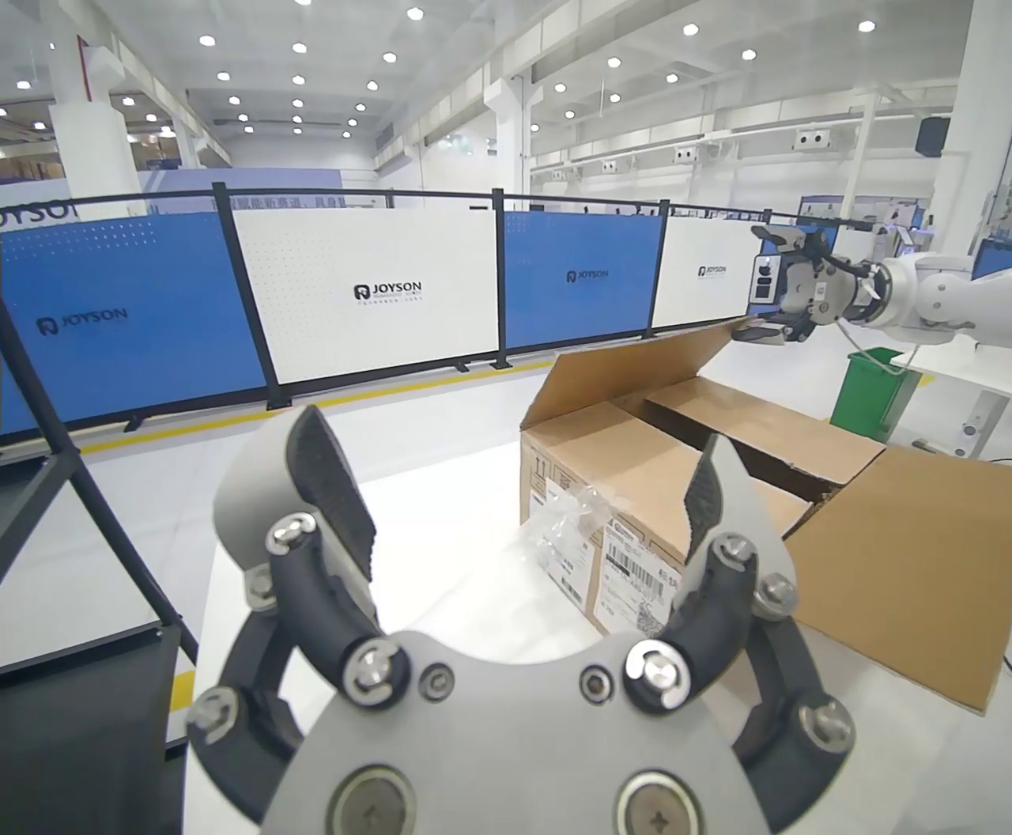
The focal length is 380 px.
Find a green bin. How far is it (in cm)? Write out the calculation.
Pixel: (873, 398)
Edge pixels: (842, 387), (904, 408)
Apparent span = √((904 - 842)² + (408 - 387)²) = 65 px
Real span ≈ 28.4 cm
Depth = focal length × real span / apparent span = 380 × 28.4 / 65 = 166.0 cm
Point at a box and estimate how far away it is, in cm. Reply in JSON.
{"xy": [897, 540], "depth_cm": 23.1}
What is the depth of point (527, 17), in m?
4.29
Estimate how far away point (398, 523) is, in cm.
49.8
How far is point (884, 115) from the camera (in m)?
4.05
